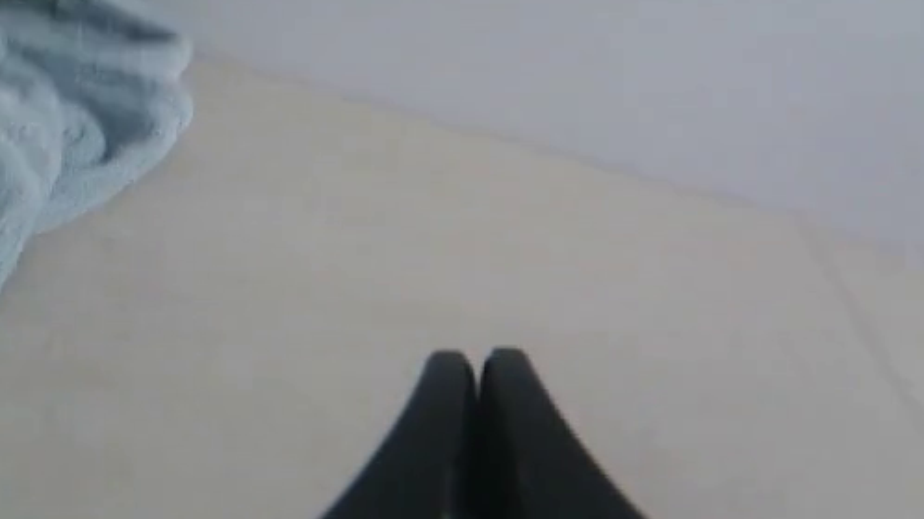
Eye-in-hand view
Q1. What lateral offset do the fingertips have to make up to be aligned with the towel seen at (41, 99)? Give it in cm.
A1. 22.4 centimeters left or so.

Q2. Distance from the jaw tips to the towel seen at (41, 99) along the approach axis? Give it in cm.
A2. 35.9 centimeters more.

